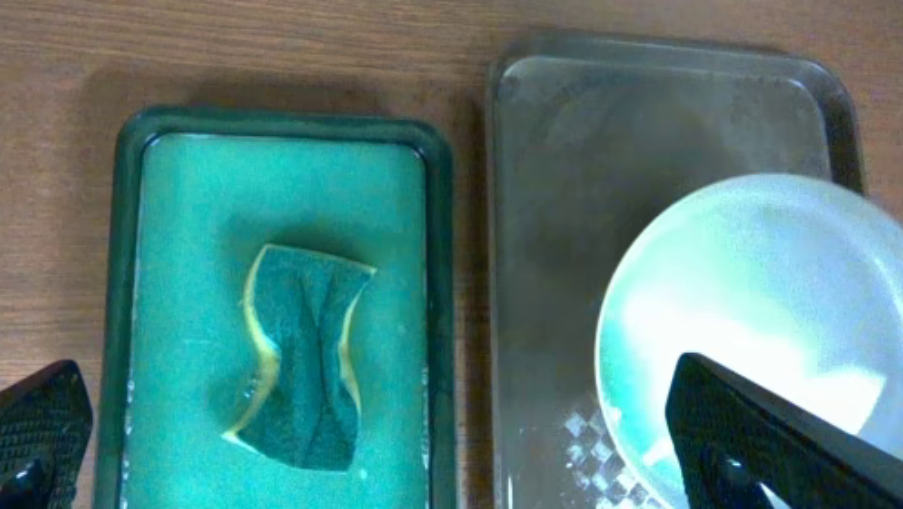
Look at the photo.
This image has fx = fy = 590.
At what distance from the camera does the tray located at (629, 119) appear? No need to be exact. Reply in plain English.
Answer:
It's about 430 mm away.
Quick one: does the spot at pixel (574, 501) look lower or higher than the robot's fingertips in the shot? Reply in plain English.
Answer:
In the shot, the spot at pixel (574, 501) appears lower than the robot's fingertips.
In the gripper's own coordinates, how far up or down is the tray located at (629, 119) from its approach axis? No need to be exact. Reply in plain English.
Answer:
The up/down move of the end effector in its own frame that lines it up with the tray located at (629, 119) is 75 mm down.
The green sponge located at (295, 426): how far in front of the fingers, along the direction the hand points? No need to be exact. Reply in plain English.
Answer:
The green sponge located at (295, 426) is 157 mm ahead.
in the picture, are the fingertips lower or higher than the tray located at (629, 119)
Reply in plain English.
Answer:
The fingertips are lower in the picture.
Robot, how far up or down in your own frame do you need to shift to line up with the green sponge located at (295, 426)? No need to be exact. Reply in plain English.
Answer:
It's 185 mm down.
